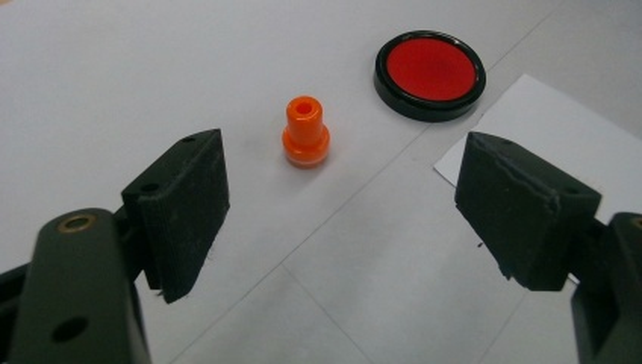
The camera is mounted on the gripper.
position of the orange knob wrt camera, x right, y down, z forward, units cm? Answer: (-0.7, -2.4, 16.4)
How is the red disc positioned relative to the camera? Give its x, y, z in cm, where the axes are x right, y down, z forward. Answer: (6.9, -7.1, 20.5)
